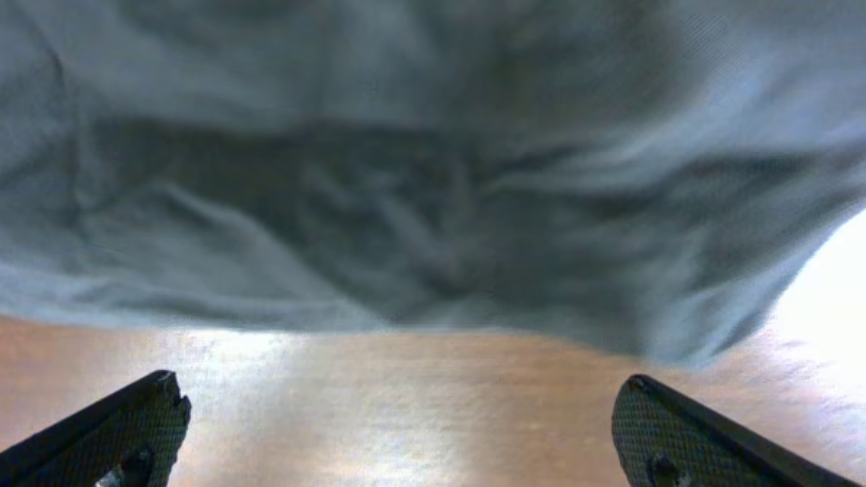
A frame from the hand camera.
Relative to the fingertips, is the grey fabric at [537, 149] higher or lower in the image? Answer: higher
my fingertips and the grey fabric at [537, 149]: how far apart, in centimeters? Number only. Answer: 7.5
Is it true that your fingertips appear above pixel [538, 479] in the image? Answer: yes
